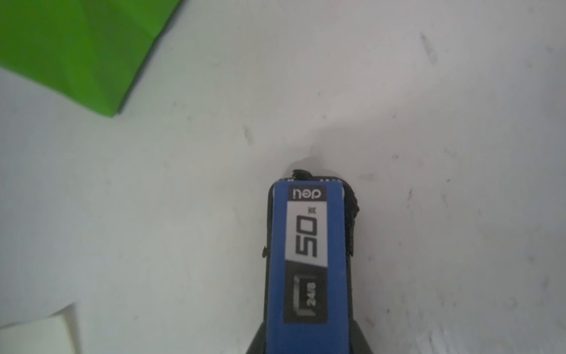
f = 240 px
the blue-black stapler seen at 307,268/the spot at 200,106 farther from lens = spot at 200,106
